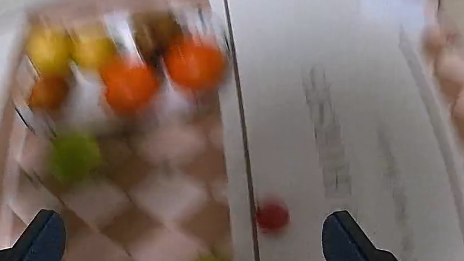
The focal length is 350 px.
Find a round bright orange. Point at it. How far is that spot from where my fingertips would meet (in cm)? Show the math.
Where the fingertips would meet: at (195, 215), depth ≈ 12.9 cm
Round bright orange: at (196, 64), depth ≈ 34.0 cm
Ahead = object depth - fingertip depth = 34.0 - 12.9 = 21.1 cm
Right of the fingertips ≈ 0.2 cm
Down from the fingertips ≈ -9.0 cm
Distance = √(ahead² + right² + down²) = √(21.1² + 0.2² + (-9.0)²) = 22.9 cm
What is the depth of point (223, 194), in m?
0.33
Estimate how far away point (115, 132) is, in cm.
38.2
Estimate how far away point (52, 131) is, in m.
0.40
